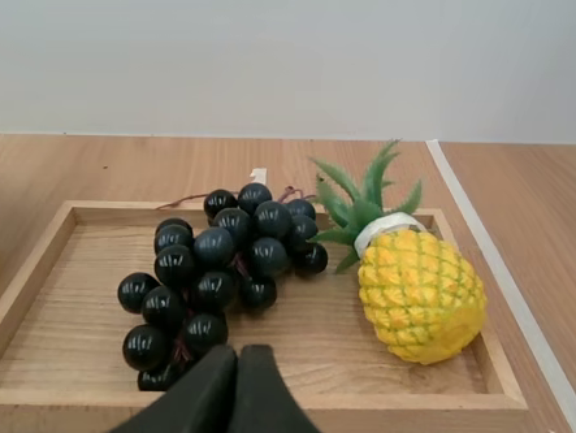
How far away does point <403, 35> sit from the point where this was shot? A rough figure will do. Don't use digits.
Four hundred twenty-nine millimetres.
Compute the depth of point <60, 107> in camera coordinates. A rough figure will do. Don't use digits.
Four hundred sixty-six millimetres.
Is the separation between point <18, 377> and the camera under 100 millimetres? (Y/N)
N.
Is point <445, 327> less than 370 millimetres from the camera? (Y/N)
Y.
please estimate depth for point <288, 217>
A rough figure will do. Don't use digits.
Two hundred seventy-five millimetres.
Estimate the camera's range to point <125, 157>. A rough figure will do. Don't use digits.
Four hundred forty-seven millimetres.
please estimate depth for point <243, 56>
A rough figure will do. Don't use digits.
Four hundred thirty-nine millimetres.
